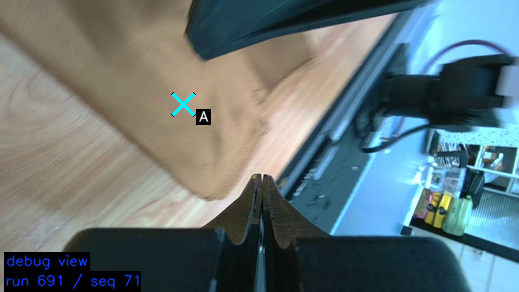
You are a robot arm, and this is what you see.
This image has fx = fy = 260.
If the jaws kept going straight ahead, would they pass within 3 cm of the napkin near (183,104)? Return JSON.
{"estimate": false}
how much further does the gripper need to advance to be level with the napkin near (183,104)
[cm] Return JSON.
{"estimate_cm": 4.9}
